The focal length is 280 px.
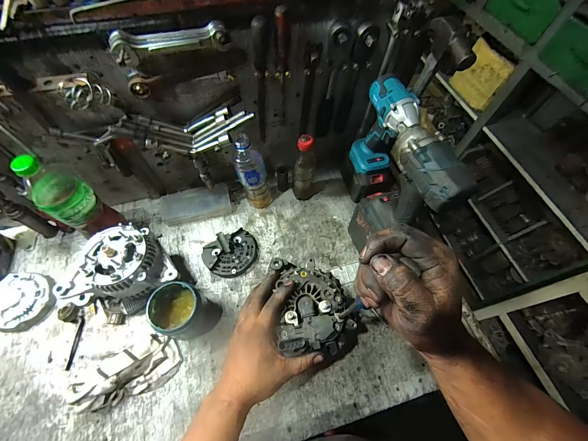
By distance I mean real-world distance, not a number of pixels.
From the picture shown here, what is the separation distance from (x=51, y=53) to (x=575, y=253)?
159.8 cm

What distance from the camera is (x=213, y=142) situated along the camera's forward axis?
0.489m

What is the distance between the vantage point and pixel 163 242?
0.658 metres

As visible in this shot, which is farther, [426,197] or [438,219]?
[438,219]

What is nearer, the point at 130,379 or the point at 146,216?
the point at 130,379

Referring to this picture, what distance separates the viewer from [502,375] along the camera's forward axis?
0.264 meters

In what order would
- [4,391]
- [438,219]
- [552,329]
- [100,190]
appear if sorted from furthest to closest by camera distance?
[438,219] > [552,329] > [100,190] > [4,391]

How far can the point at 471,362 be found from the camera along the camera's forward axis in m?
0.255

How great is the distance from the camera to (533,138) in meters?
1.171

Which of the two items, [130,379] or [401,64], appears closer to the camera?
[130,379]

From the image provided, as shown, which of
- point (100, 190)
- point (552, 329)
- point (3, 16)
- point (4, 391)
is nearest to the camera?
point (3, 16)

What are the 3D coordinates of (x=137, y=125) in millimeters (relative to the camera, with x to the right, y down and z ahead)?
(-264, -160, 470)

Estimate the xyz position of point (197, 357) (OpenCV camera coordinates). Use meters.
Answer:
(-0.188, 0.266, 0.541)

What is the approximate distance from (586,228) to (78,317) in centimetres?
159.2

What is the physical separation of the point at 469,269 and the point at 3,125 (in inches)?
71.87

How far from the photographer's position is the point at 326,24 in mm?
454

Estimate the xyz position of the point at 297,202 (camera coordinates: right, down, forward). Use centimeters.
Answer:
(0.8, -4.6, 72.0)

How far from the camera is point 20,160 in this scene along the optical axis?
1.375 feet

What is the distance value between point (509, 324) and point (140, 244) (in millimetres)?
1255

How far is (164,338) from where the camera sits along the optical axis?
1.776ft

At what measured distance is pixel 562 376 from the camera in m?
0.914

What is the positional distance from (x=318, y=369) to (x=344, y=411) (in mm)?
80

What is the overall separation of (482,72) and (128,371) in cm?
150.9
